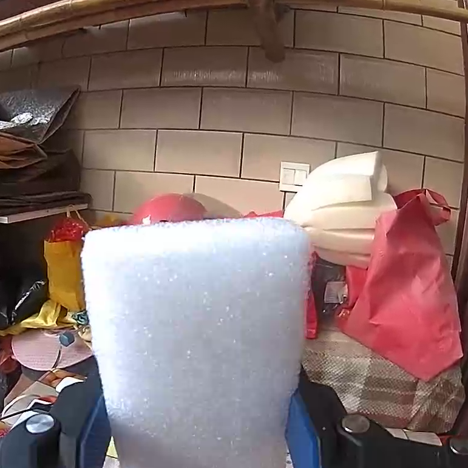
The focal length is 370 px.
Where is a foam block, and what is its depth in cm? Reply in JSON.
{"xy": [195, 360], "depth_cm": 8.1}
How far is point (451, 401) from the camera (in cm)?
64.5
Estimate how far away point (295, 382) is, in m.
0.089
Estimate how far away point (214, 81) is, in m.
1.056
